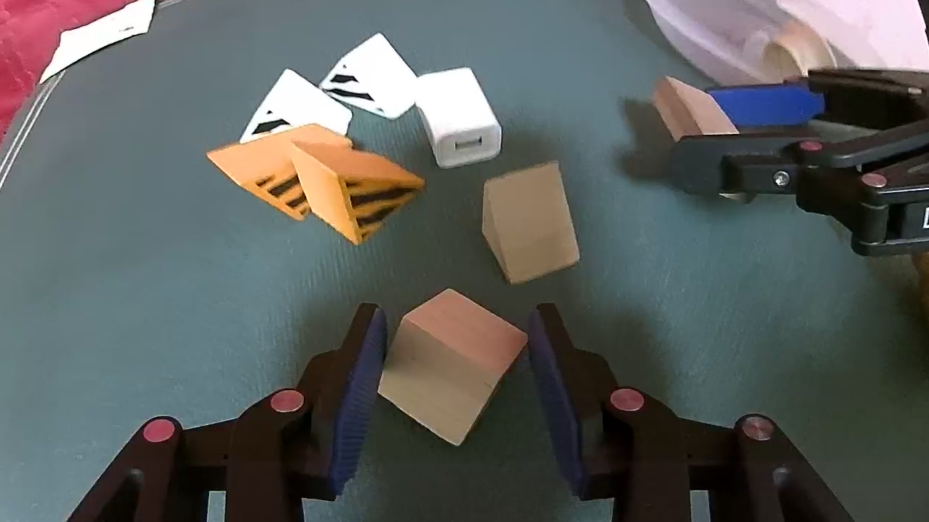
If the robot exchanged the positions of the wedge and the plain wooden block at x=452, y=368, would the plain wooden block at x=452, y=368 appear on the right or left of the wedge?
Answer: right
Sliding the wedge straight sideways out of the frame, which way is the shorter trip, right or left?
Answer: right
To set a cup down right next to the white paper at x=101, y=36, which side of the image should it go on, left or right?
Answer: left
